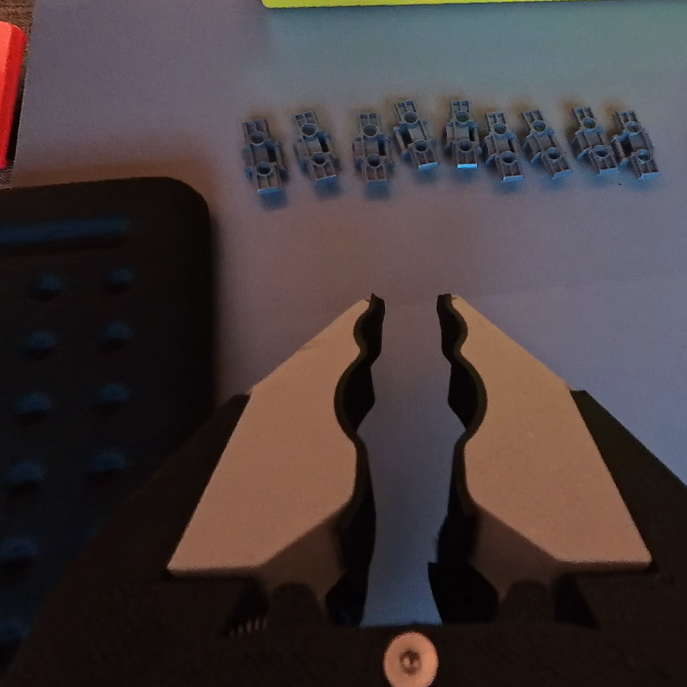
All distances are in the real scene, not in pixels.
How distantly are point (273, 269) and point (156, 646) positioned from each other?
0.154m

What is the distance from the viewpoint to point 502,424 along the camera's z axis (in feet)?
0.274

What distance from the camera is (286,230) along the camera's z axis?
0.669 feet

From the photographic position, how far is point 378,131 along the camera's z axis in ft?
0.675

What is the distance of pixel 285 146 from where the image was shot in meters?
0.217

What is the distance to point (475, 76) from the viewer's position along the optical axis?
0.734 feet

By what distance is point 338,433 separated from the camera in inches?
3.40

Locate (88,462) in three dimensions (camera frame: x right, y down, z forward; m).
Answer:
(-0.077, 0.037, 0.159)

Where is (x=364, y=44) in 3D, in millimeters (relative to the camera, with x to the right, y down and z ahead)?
(12, -151, 234)

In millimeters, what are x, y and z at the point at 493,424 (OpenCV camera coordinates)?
(29, 16, 84)

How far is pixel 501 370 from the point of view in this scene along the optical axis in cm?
9.6

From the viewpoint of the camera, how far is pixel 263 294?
0.196 meters

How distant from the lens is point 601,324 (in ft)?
0.588
